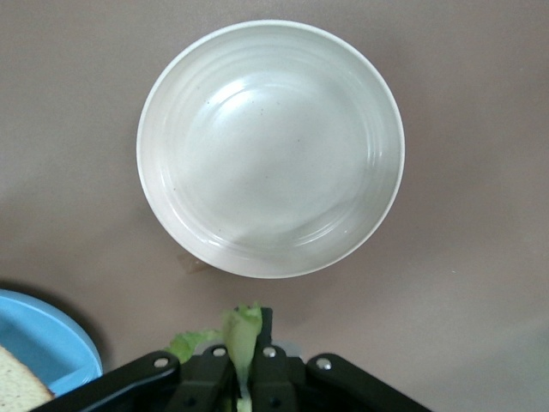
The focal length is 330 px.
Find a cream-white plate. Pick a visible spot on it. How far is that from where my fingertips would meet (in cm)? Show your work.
Where the fingertips would meet: at (254, 328), depth: about 16.4 cm
Cream-white plate: at (271, 135), depth: about 25.7 cm
Ahead = object depth - fingertip depth = 25.7 - 16.4 = 9.3 cm
Right of the fingertips: about 0.7 cm
Down from the fingertips: about -11.6 cm
Distance = sqrt(ahead^2 + right^2 + down^2) = sqrt(9.3^2 + 0.7^2 + (-11.6)^2) = 14.9 cm
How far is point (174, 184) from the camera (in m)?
0.265
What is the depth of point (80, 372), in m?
0.355
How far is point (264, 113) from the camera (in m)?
0.250
